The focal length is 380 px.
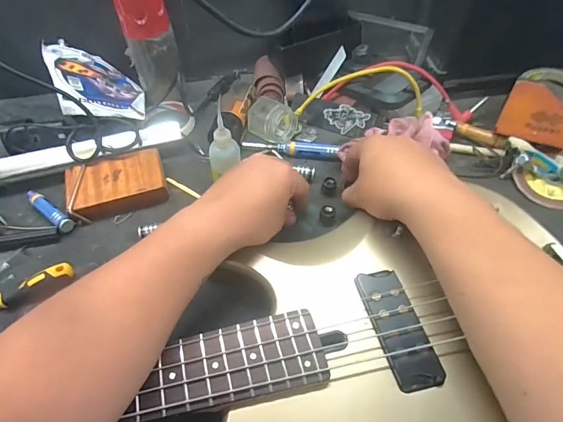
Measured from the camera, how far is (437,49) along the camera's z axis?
577 mm

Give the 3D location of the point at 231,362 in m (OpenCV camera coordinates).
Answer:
(-0.042, 0.127, 0.300)

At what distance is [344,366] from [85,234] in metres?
0.344

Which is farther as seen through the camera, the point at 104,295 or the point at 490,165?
the point at 490,165

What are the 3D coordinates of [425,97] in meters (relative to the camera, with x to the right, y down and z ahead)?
(0.196, -0.153, 0.554)

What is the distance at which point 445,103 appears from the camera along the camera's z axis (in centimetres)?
56.3

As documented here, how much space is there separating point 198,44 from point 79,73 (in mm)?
190

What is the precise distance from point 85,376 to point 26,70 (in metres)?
0.521

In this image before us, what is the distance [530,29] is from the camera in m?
0.555

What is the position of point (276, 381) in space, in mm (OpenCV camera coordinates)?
(-5, 138, 293)

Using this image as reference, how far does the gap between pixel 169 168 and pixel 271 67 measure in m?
0.236

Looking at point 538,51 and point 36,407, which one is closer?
point 36,407

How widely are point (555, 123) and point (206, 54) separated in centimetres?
49.8

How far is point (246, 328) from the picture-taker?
320mm

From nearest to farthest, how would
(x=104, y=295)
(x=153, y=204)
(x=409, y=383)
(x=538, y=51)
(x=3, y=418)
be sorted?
(x=3, y=418) < (x=104, y=295) < (x=409, y=383) < (x=153, y=204) < (x=538, y=51)

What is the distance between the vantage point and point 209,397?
0.283 meters

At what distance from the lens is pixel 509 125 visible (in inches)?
20.26

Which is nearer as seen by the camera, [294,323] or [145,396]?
[145,396]

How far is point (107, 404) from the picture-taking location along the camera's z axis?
24.2cm

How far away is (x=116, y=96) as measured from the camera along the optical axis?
55.0 centimetres

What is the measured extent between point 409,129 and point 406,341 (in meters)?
0.283

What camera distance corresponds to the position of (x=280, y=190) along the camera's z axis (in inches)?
14.82

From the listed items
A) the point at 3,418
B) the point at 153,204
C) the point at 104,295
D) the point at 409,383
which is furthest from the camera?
the point at 153,204
